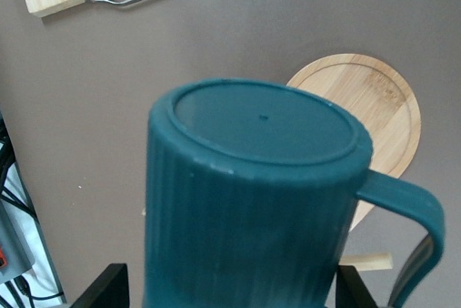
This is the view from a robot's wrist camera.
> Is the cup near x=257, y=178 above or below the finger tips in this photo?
Above
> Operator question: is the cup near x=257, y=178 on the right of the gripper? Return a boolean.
True
